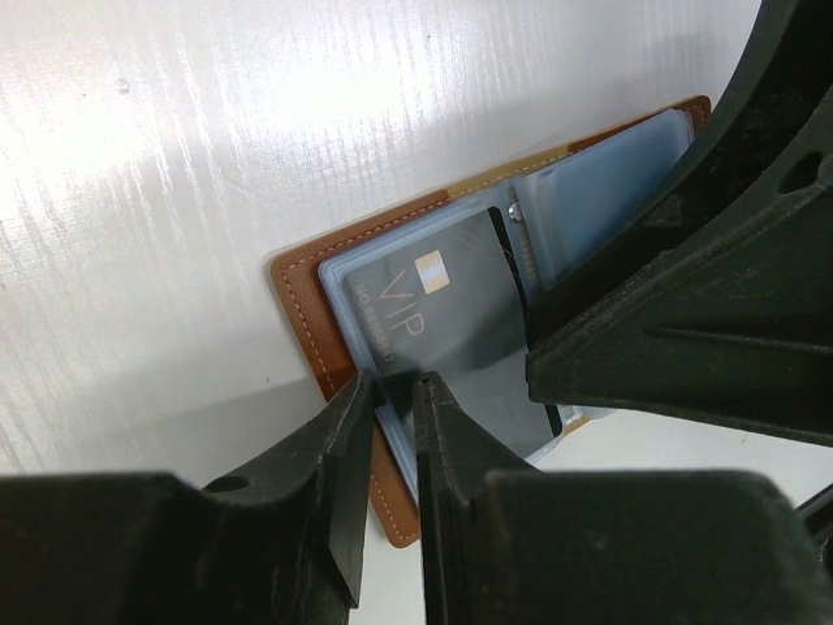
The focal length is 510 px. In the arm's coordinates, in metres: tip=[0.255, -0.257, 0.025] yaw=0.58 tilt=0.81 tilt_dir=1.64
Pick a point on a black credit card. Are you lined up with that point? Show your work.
Black credit card: pixel (449, 319)
Where the gripper would land if it went straight down: (391, 378)
Offset right in the image ~ 0.019 m
Offset up in the image ~ 0.018 m
Image right, in the arm's axes = (cos(yaw), sin(yaw)) = (cos(0.58), sin(0.58)) = (0.836, 0.548)
Image up, in the arm's axes = (-sin(yaw), cos(yaw)) = (-0.548, 0.836)
Move = offset right * image right + offset up * image up = 0.019 * (0.836, 0.548) + 0.018 * (-0.548, 0.836) = (0.006, 0.025) m
New position = tip + move = (0.255, -0.257) + (0.006, 0.025) = (0.261, -0.232) m
Length of the move = sqrt(0.006**2 + 0.025**2) = 0.026 m
Lined up (within 0.02 m)? 0.026 >= 0.02, so no
